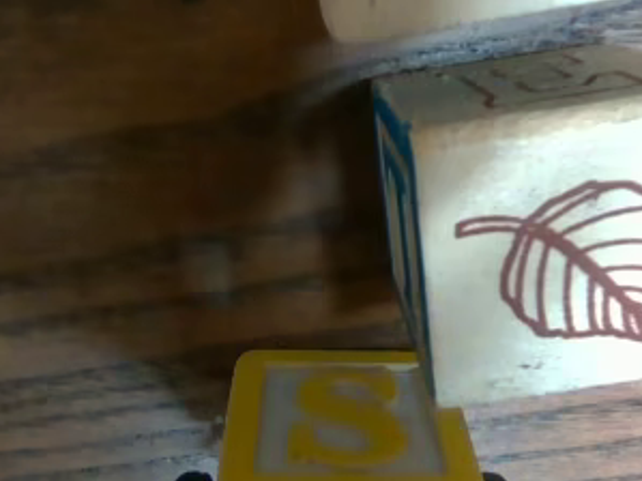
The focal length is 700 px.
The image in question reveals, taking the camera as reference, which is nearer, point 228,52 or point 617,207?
point 617,207

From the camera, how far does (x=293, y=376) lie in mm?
95

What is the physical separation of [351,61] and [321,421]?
0.04 m

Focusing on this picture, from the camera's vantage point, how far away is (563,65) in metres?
0.08

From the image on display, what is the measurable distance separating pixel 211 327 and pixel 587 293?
0.05 meters

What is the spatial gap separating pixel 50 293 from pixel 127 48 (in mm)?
35

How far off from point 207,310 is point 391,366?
0.03 m

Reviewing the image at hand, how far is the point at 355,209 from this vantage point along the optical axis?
0.09 metres

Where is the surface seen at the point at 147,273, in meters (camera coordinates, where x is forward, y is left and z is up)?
(0.095, 0.024, -0.005)

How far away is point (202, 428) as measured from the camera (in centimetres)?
10.6

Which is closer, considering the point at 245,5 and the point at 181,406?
the point at 245,5

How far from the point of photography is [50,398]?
0.10m

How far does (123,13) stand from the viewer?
0.08m

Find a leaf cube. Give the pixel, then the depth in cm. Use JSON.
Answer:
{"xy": [578, 248], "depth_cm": 6.4}

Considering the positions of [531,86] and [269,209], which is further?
[269,209]

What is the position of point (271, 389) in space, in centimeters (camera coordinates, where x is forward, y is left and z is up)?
(9.2, 0.7, -2.0)

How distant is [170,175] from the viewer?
90 mm

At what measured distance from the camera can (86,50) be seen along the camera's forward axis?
3.31 inches
